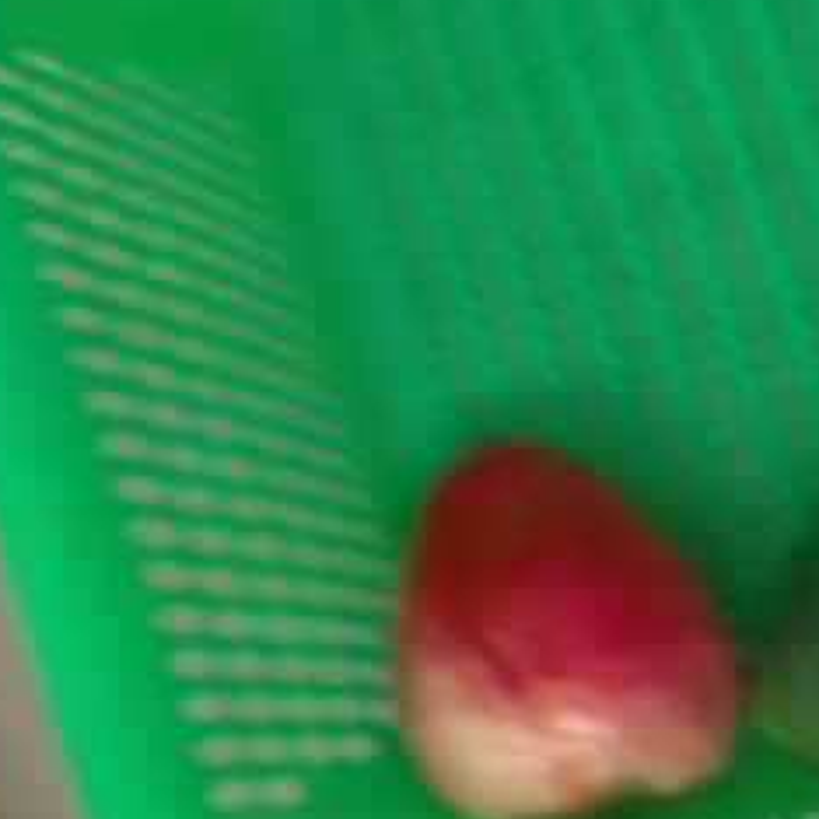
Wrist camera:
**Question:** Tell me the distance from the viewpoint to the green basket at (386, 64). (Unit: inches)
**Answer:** The camera is 11 in from the green basket at (386, 64).

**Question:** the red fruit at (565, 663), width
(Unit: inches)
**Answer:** Around 2 in across.

